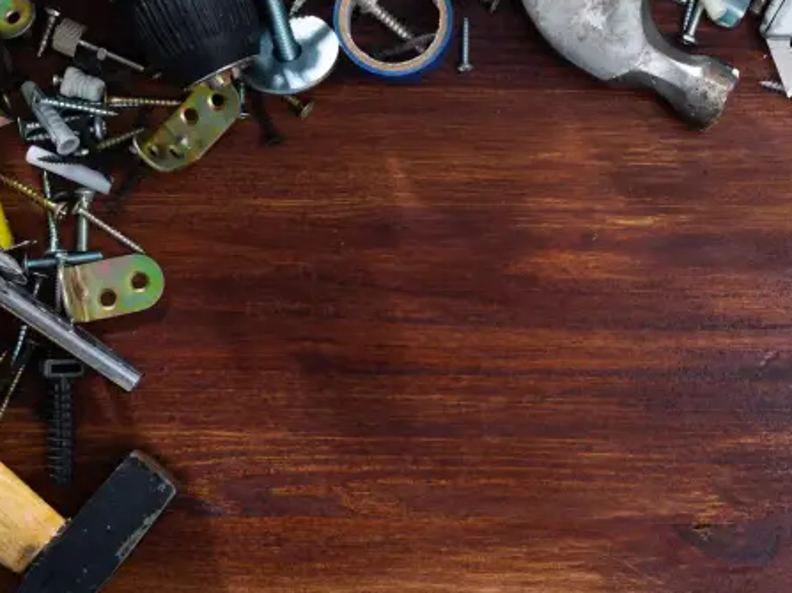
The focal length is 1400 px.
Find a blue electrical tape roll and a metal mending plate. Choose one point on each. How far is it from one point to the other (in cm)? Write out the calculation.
Blue electrical tape roll: pixel (355, 7), depth ≈ 50.7 cm
Metal mending plate: pixel (190, 130), depth ≈ 50.2 cm
Offset across the image ≈ 7.3 cm
Depth offset = 50.7 − 50.2 = 0.5 cm
Distance = √(offset across the image² + depth offset²) = √(7.3² + 0.5²) = 7.3 cm
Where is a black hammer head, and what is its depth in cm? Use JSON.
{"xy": [68, 577], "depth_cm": 48.7}
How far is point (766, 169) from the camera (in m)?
0.527
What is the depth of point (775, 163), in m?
0.527
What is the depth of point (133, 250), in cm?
50.6
